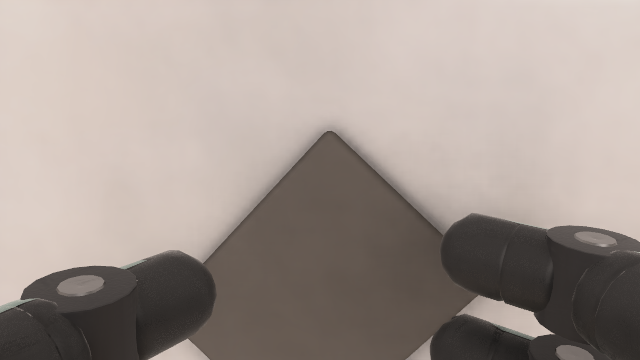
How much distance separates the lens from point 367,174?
0.590 ft

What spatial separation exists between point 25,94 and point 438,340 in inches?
6.98

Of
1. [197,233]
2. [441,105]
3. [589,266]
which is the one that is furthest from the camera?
[197,233]

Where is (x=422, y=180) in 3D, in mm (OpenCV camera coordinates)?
(37, 0, 183)

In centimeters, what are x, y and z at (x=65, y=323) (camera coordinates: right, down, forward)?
(-5.1, 2.9, 10.4)

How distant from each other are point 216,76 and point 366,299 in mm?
98

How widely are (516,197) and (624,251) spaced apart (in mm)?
71

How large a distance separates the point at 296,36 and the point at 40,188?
12.0 cm

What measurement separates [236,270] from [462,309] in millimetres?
85

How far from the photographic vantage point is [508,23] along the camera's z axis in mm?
170

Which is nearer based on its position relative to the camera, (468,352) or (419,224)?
(468,352)

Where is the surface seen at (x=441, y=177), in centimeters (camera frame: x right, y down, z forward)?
(4.3, -0.1, 18.2)

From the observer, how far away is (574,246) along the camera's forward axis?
4.46 inches

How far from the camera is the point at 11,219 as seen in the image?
21.1 cm

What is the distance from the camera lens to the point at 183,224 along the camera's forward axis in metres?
0.200

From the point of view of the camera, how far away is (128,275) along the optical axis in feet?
0.400

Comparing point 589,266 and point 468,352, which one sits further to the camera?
point 468,352

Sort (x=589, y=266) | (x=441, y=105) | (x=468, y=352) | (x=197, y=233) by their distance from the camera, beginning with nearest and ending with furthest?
1. (x=589, y=266)
2. (x=468, y=352)
3. (x=441, y=105)
4. (x=197, y=233)

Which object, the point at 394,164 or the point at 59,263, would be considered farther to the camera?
the point at 59,263

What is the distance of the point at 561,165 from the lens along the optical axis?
0.175 m

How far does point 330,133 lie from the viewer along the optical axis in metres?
0.180

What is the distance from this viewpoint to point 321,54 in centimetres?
18.1
